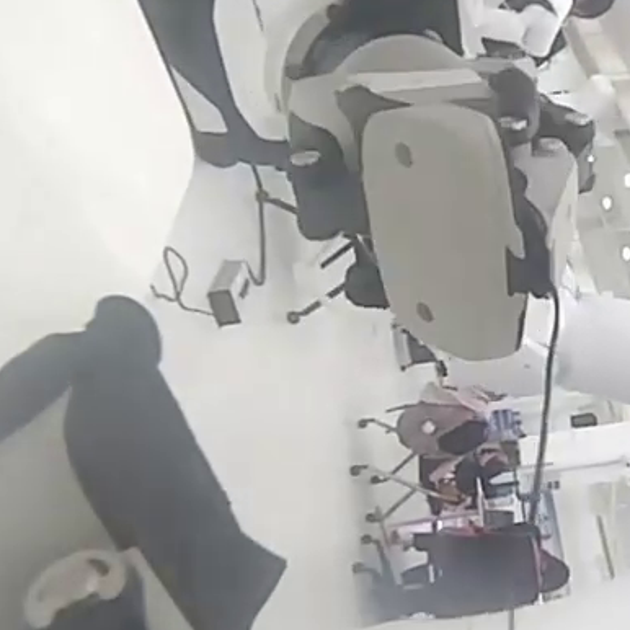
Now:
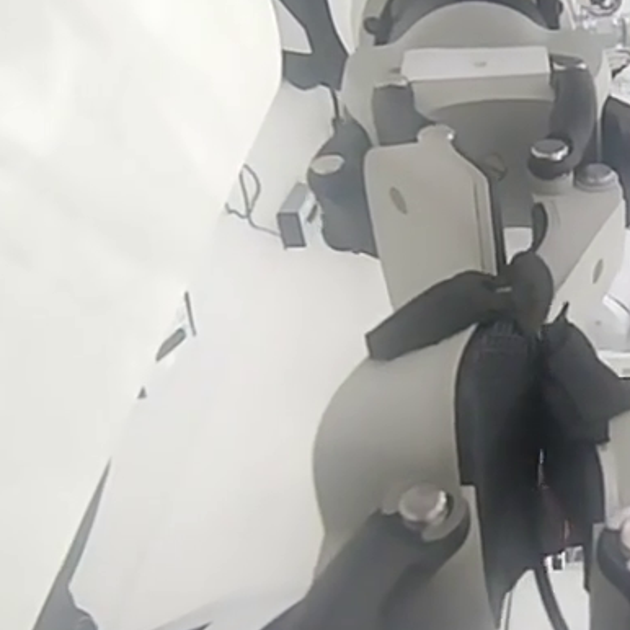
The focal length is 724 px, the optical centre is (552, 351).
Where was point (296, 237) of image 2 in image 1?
[229, 314]
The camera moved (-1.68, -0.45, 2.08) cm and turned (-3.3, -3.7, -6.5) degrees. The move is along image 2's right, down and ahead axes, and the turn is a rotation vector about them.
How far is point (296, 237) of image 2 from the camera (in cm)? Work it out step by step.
In image 1: (229, 314)
Lens distortion: small
Without the rotation = (229, 314) rotated by (3.3, 3.7, 6.5) degrees = (290, 241)
Shift in x = 290 - 296 = -6 px, too small to triangulate
Estimated depth ≈ 250.1 cm
